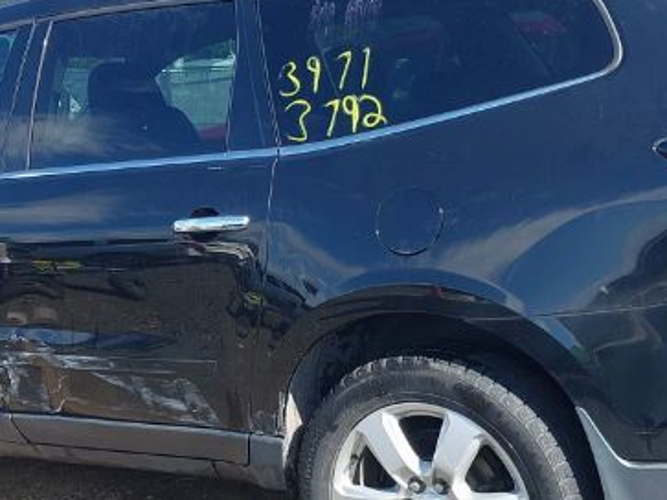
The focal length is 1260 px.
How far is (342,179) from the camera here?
11.8 ft

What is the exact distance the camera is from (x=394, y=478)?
3.58m

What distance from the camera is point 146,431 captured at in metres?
4.05

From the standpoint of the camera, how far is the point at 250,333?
12.3 feet

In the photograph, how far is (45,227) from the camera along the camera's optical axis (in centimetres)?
411

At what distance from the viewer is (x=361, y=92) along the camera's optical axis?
3694mm

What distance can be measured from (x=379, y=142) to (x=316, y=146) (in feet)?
0.69

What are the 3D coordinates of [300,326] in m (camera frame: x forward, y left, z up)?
(3.64, 0.10, -0.22)

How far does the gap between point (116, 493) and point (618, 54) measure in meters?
2.81

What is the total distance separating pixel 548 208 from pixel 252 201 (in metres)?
0.91

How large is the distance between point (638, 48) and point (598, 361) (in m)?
0.83

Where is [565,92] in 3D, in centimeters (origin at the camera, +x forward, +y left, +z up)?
(338, -62, 42)

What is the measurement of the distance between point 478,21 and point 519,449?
120 centimetres

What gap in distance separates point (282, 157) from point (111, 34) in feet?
2.97

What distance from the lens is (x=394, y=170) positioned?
3.52 meters

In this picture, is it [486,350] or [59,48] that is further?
[59,48]

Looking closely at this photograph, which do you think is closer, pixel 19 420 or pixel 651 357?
pixel 651 357

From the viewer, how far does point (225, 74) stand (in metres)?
3.96

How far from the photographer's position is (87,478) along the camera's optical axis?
5.27m

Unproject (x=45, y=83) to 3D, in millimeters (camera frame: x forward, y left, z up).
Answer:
(4322, 985, 567)
